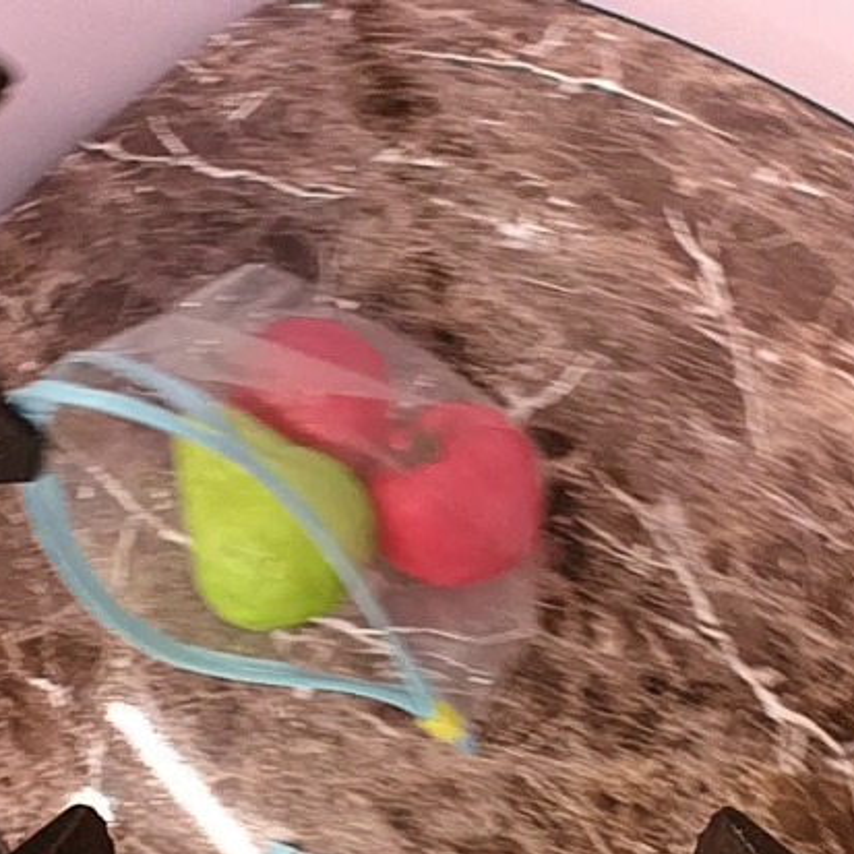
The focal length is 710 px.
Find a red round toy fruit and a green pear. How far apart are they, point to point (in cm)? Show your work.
Red round toy fruit: at (455, 501), depth ≈ 27.0 cm
Green pear: at (263, 573), depth ≈ 24.1 cm
Gap across the image ≈ 7.3 cm
Depth gap = 27.0 - 24.1 = 2.9 cm
Total distance = √(gap across the image² + depth gap²) = √(7.3² + 2.9²) = 7.9 cm
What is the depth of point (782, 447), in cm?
32.0
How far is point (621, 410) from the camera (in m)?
0.344
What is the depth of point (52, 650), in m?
0.356
